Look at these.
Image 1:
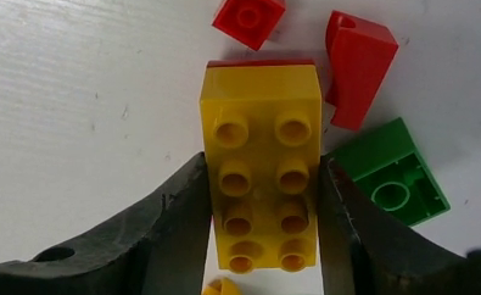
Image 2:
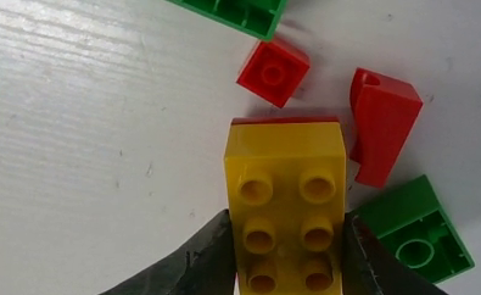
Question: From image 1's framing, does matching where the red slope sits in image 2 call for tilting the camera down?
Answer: no

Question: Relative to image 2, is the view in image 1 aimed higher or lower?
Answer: lower

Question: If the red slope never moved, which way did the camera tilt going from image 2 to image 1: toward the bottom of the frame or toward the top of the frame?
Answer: toward the bottom of the frame

